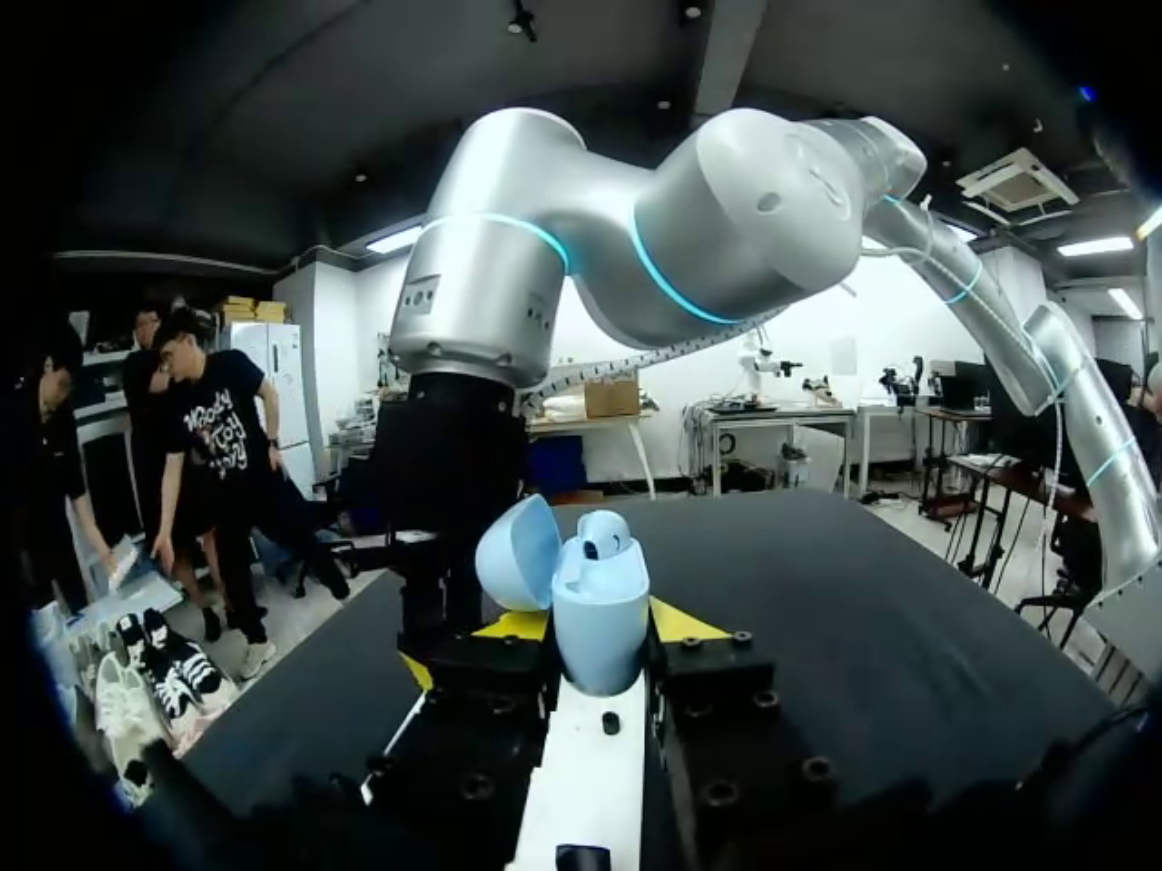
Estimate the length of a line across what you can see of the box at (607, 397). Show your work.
Real size ≈ 34.6 cm
Edge pixels: (584, 400), (638, 394)
Size in the image = √((638 − 584)² + (400 − 394)²) = 54 px
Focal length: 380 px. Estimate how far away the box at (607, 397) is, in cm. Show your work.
Distance = focal length × real size / size in the image = 380 × 34.6 / 54 = 243.5 cm
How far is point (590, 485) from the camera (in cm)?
318.0
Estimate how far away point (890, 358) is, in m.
2.63
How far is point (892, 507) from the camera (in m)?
2.29
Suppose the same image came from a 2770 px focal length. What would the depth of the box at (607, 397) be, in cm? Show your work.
Distance = focal length × real size / size in the image = 2770 × 34.6 / 54 = 1774.9 cm
